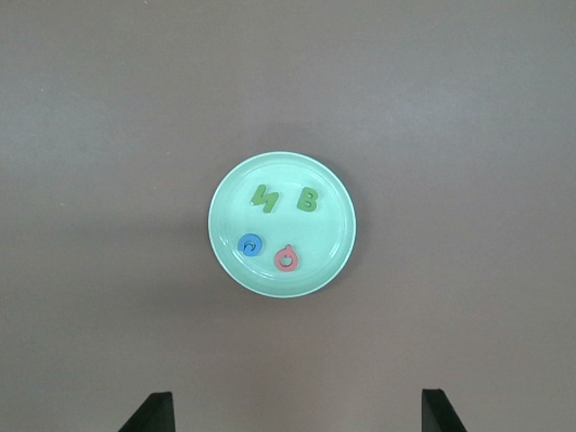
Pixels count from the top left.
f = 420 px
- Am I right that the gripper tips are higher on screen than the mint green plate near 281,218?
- no
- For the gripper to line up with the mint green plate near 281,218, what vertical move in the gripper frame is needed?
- 47 millimetres up
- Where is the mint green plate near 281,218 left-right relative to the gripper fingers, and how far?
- 46 millimetres to the left
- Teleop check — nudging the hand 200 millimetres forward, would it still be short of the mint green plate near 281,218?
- yes
